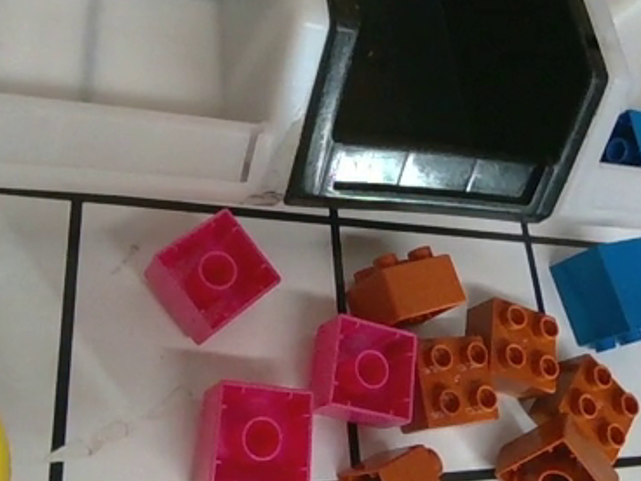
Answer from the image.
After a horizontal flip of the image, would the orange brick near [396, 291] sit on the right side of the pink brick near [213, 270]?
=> no
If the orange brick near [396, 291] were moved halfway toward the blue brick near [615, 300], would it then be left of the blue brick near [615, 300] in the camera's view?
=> yes
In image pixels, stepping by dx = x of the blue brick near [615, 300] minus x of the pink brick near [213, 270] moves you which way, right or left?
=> right
